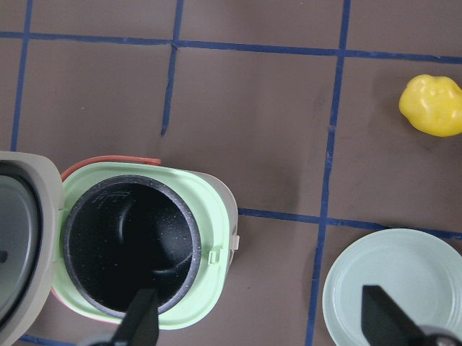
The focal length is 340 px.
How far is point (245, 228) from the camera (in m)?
0.49
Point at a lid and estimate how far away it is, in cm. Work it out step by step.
Position in the image: (31, 187)
Opposite edges: (31, 154), (31, 324)
Apparent size = 324 - 154 = 170 px
True size ~ 15.5 cm
Distance from the camera = focal length * true size / apparent size = 340 * 15.5 / 170 = 31.0 cm
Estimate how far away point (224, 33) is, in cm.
49.6
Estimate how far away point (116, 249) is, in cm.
40.9
